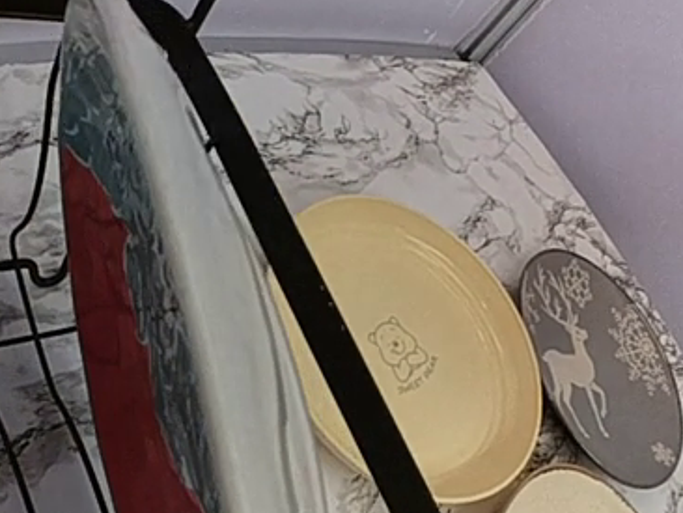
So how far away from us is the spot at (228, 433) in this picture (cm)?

6.9 cm

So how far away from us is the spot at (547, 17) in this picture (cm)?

69.0 cm

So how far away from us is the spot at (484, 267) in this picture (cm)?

43.2 cm

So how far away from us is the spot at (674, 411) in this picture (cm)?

49.9 cm

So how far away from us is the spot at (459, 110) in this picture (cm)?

61.6 cm

